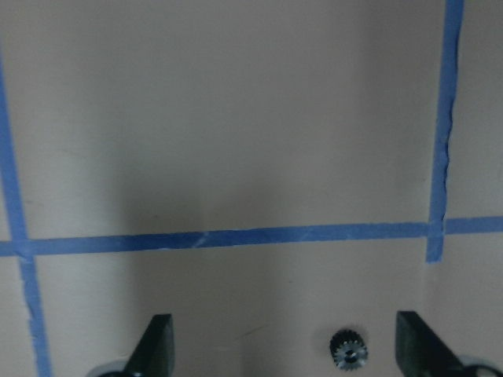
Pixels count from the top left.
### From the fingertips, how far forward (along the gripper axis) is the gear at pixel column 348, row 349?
It's 60 mm.

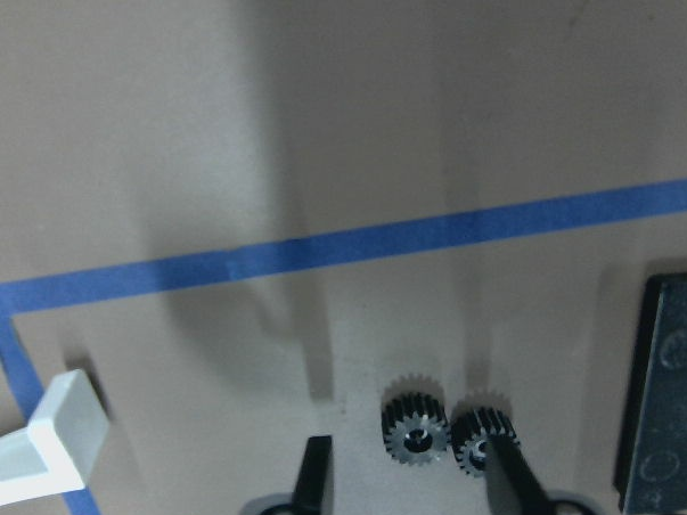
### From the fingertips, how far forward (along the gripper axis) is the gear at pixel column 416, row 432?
It's 15 mm.

